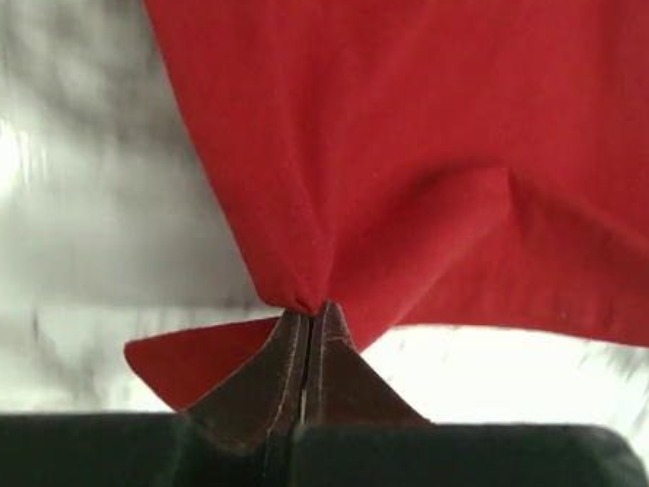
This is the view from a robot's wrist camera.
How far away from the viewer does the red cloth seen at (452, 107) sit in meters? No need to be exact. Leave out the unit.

0.26

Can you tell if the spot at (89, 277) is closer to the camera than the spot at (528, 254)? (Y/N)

Y

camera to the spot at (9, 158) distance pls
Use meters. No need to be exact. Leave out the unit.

0.24

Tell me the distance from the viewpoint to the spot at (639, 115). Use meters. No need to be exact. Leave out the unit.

0.32

